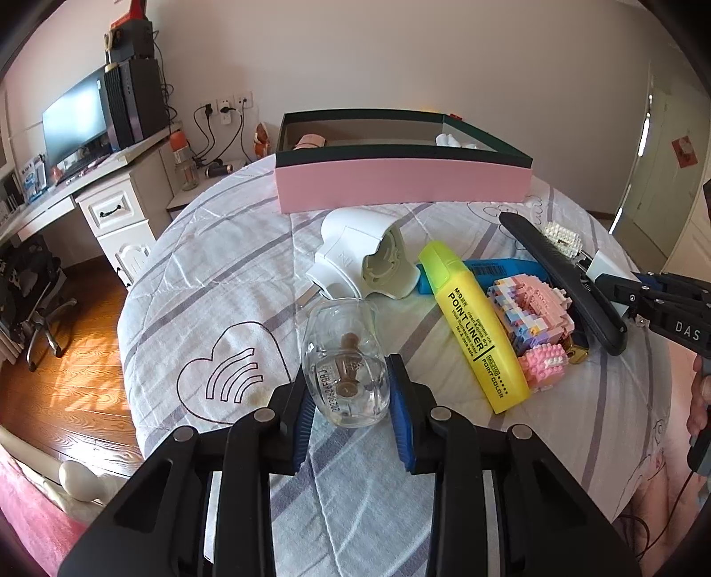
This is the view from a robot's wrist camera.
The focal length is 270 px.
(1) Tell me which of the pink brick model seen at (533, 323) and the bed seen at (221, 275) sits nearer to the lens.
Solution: The pink brick model
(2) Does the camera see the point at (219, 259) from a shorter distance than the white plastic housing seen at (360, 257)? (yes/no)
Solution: No
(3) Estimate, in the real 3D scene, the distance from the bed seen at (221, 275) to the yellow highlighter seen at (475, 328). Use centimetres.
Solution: 16.4 cm
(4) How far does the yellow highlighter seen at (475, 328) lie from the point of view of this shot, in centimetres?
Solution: 12.5 cm
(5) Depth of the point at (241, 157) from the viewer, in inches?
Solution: 45.8 in
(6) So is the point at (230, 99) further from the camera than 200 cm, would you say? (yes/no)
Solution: No
